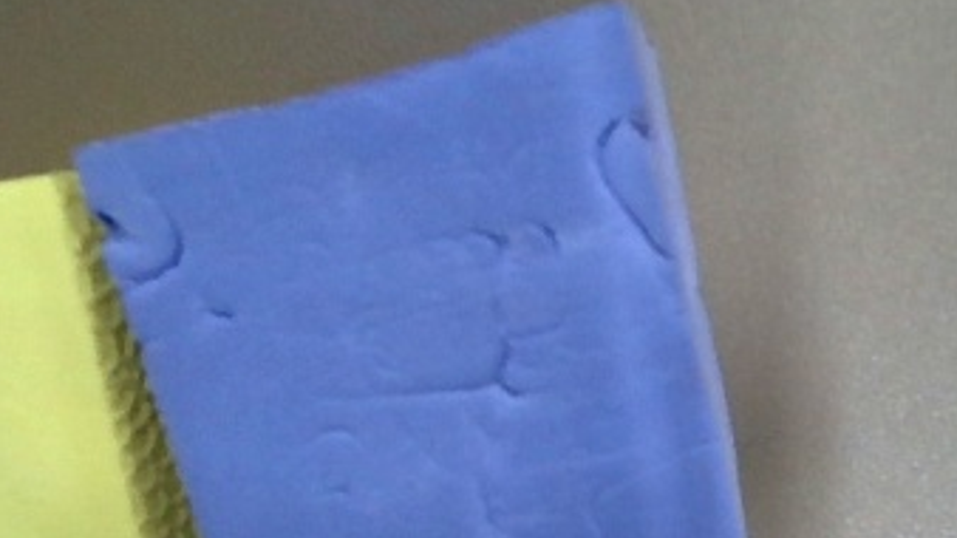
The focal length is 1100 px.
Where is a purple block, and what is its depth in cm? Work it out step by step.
Pixel: (414, 295)
Opposite edges: (170, 434), (697, 290)
Size in the image = √((697 - 170)² + (434 - 290)²) = 546 px
Real size ≈ 5.8 cm
Distance = focal length · real size / size in the image = 1100 · 5.8 / 546 = 11.7 cm
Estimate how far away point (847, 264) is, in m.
0.167
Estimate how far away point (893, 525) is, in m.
0.176
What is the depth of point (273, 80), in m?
0.168
